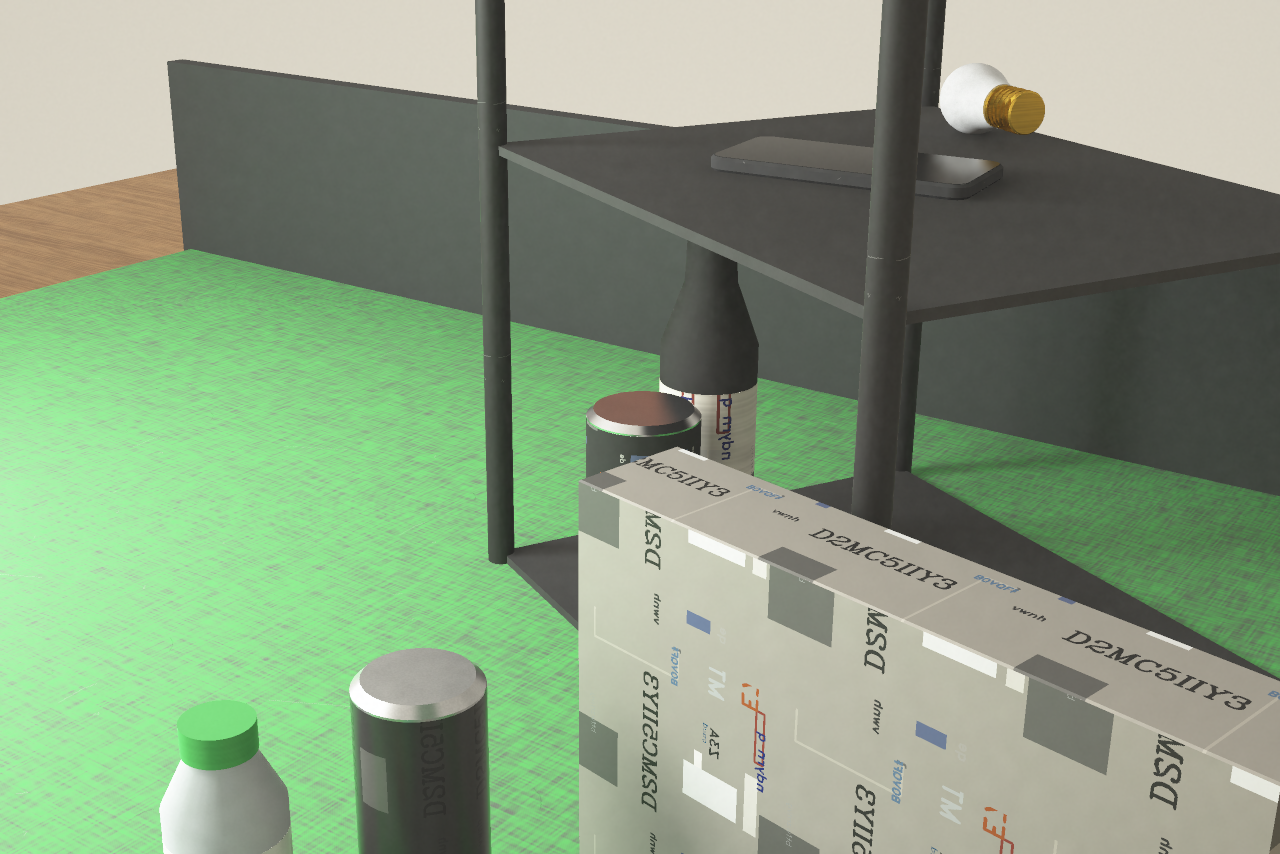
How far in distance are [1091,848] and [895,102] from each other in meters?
0.271

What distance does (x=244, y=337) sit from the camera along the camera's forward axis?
1.475m

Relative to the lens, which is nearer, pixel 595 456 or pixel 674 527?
pixel 674 527

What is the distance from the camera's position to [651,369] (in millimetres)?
1404

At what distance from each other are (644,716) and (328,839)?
18.7 cm

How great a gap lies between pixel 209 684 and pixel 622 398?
28.0 centimetres

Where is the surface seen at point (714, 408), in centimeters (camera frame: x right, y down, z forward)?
(4.5, -1.1, 99.0)

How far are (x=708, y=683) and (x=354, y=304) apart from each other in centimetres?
100.3

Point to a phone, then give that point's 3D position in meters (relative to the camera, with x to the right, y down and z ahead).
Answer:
(852, 166), at (0.112, -0.137, 0.868)

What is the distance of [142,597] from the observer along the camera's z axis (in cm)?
99.6

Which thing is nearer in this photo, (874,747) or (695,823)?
(874,747)

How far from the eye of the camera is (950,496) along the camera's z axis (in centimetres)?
114.0

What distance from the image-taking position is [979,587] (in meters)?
0.583

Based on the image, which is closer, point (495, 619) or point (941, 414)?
point (495, 619)

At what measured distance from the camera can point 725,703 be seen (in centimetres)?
63.7

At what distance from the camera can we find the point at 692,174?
2.901 ft

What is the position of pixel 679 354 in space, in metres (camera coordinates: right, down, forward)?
(0.024, -0.043, 0.985)

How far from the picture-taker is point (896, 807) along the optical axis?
1.911 feet
